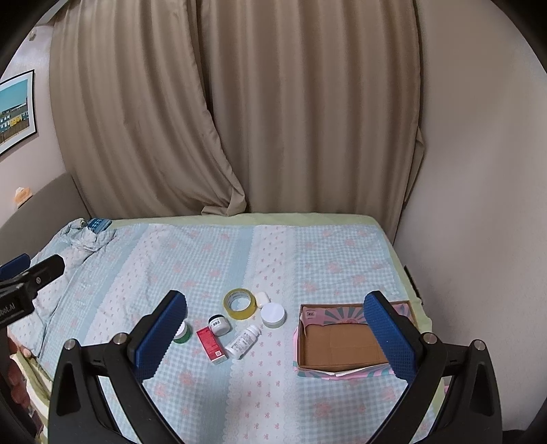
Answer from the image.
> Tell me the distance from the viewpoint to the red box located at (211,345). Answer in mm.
489
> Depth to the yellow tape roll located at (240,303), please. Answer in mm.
641
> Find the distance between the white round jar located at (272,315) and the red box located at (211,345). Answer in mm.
195
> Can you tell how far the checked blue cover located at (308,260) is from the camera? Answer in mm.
767
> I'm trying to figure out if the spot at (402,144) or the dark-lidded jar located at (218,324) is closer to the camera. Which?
dark-lidded jar located at (218,324)
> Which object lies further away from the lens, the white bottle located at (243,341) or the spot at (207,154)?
spot at (207,154)
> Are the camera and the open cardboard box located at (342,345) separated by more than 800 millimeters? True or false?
false
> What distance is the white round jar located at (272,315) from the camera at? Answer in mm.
564
